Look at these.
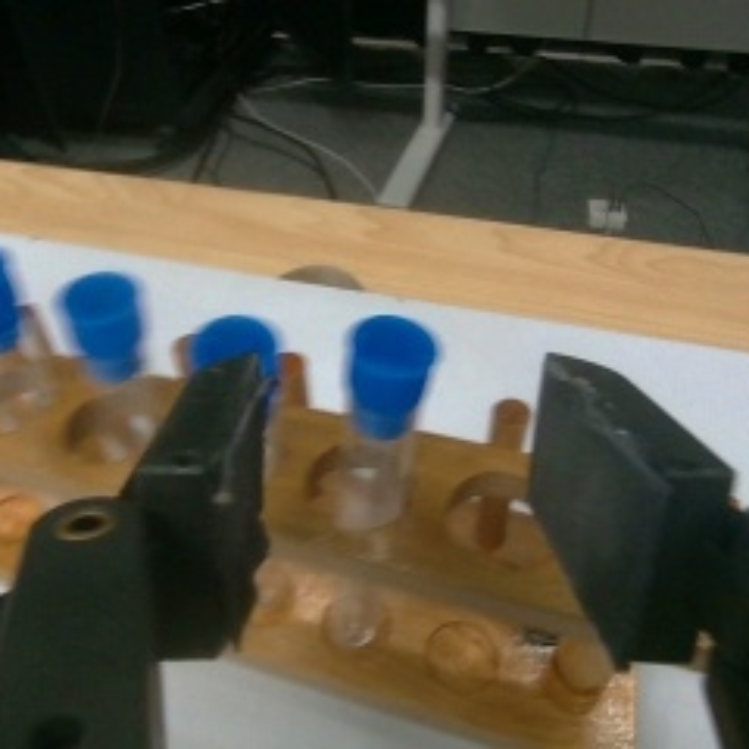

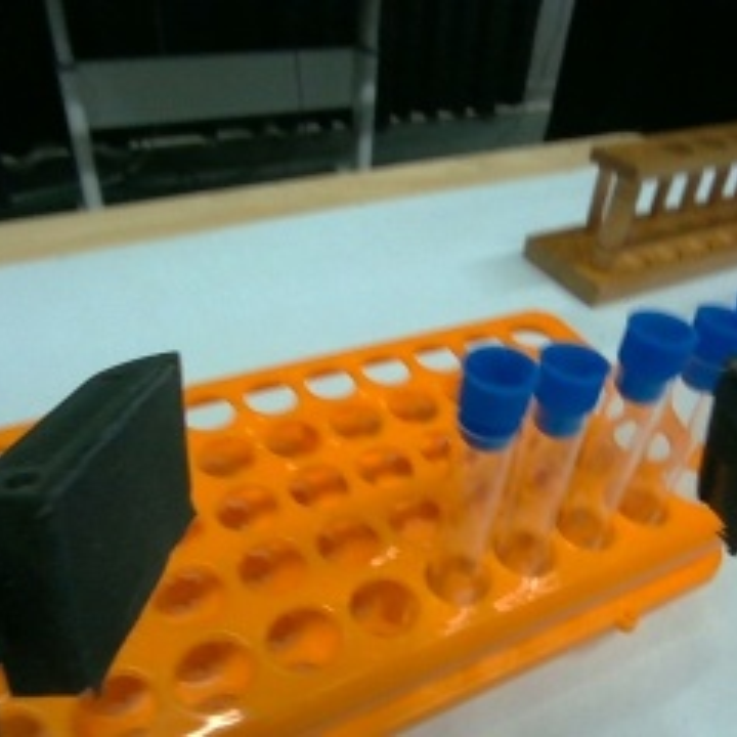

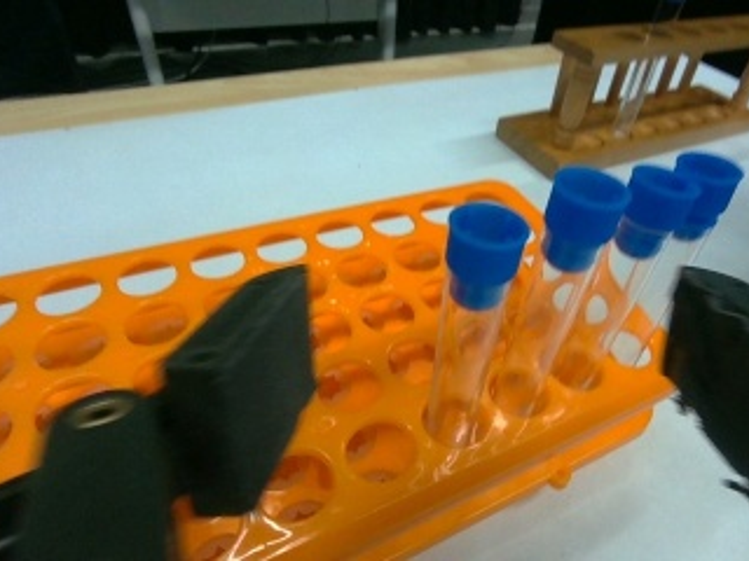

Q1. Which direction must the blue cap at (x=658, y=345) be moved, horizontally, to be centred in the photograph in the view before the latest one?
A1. left

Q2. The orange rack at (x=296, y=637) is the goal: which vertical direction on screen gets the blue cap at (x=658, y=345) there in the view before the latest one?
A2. down

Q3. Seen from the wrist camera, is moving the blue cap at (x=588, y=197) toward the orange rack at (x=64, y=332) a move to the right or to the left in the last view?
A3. left

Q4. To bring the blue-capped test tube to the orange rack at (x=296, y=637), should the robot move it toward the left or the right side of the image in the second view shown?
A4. left

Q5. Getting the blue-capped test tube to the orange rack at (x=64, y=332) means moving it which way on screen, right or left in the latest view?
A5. left

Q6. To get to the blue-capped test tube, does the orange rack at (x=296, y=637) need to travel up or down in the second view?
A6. up

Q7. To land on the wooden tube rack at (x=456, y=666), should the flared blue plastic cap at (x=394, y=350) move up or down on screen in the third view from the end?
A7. down

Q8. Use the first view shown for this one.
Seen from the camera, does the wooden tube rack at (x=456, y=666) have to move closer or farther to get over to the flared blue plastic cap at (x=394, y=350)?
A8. closer

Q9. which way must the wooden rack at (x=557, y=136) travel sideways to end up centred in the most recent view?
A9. left

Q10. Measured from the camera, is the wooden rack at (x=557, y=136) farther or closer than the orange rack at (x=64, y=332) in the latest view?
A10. farther

